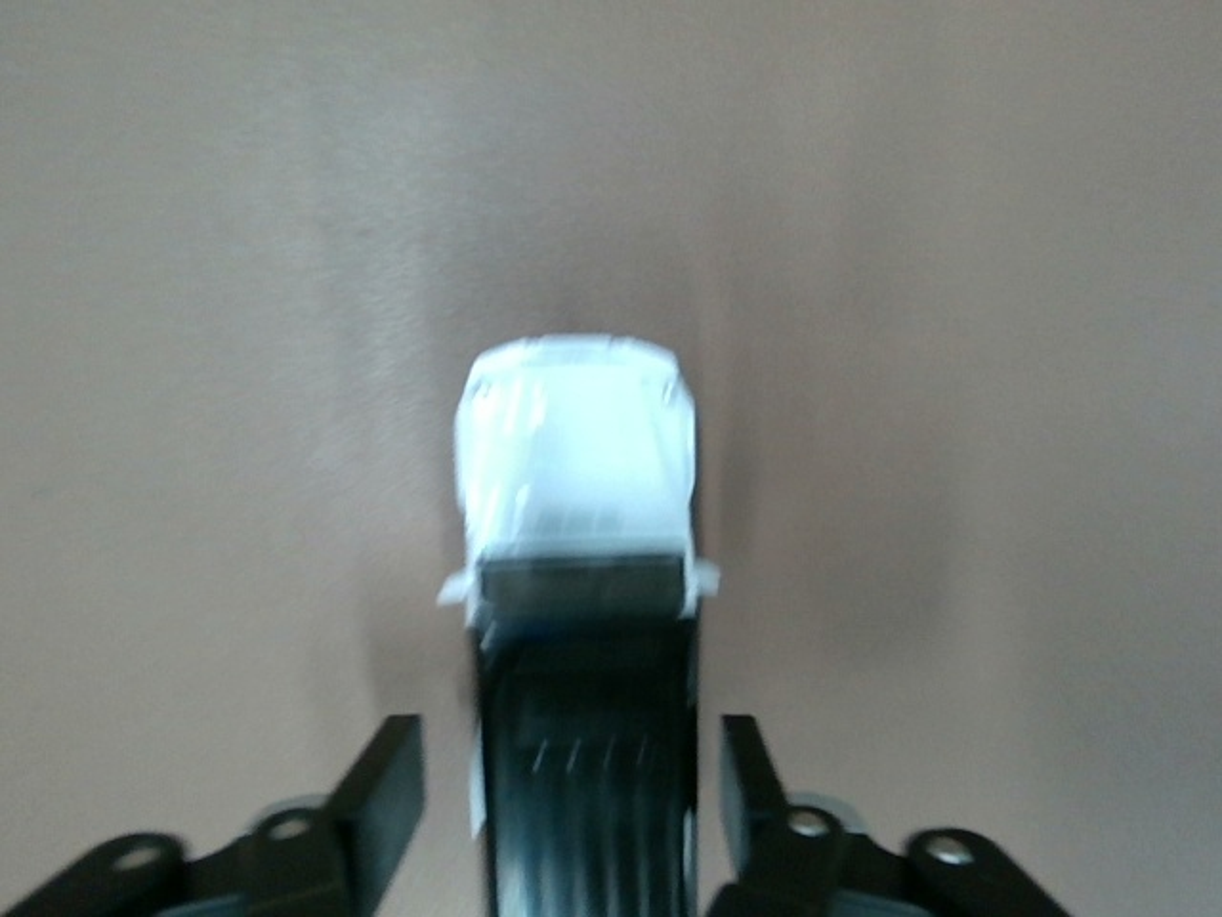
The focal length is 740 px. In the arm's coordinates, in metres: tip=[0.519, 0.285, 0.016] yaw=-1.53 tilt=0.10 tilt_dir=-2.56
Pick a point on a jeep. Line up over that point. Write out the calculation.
Jeep: at (575, 480)
Going straight down, the gripper lands at: (570, 746)
Error right in the picture ≈ 0.003 m
Error up in the picture ≈ 0.060 m
Picture right, in the arm's axes = (cos(yaw), sin(yaw)) = (cos(-1.53), sin(-1.53)) = (0.041, -0.999)
Picture up, in the arm's axes = (-sin(yaw), cos(yaw)) = (0.999, 0.041)
Move = error right × picture right + error up × picture up = 0.003 × (0.041, -0.999) + 0.060 × (0.999, 0.041) = (0.060, -0.001) m
New position = tip + move = (0.519, 0.285) + (0.060, -0.001) = (0.579, 0.284) m
Distance to move = √(0.060² + (-0.001)²) = 0.060 m
Lined up to begin with (within 0.02 m)? 0.060 ≥ 0.02, so no
